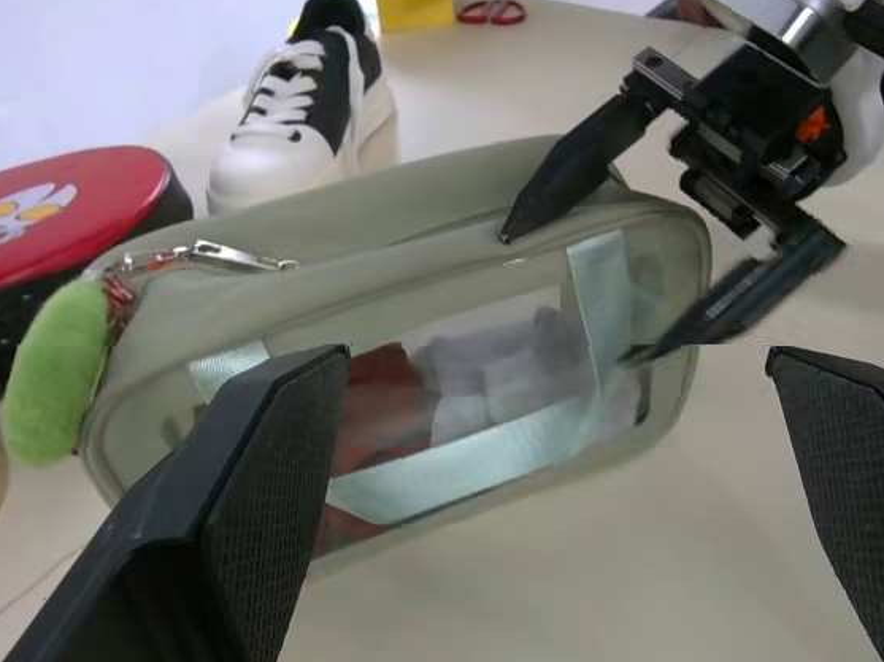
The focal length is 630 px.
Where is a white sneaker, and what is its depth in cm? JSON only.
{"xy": [318, 97], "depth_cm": 47.5}
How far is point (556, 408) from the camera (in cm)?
27.5
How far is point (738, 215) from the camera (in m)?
0.240
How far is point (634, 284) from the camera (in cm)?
24.9
